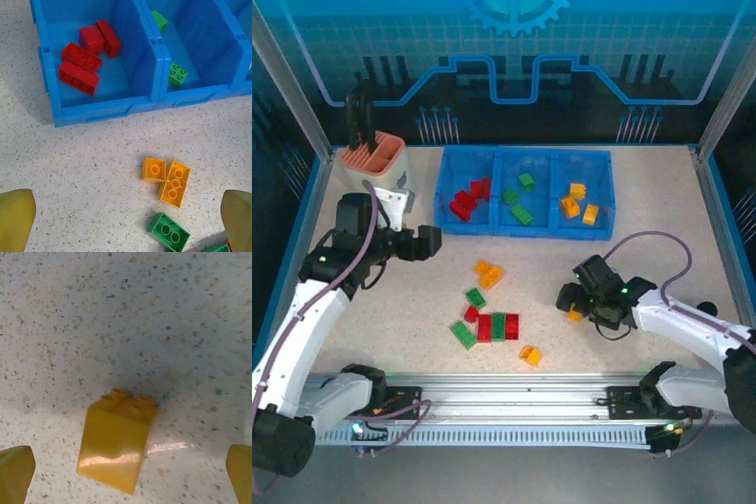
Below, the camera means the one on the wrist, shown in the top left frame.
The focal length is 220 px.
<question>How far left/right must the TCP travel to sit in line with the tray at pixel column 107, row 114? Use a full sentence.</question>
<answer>To line the gripper up with the tray at pixel column 107, row 114, it needs to move 0.030 meters left.</answer>
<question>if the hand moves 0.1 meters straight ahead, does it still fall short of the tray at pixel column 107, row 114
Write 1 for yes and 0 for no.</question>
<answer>1</answer>
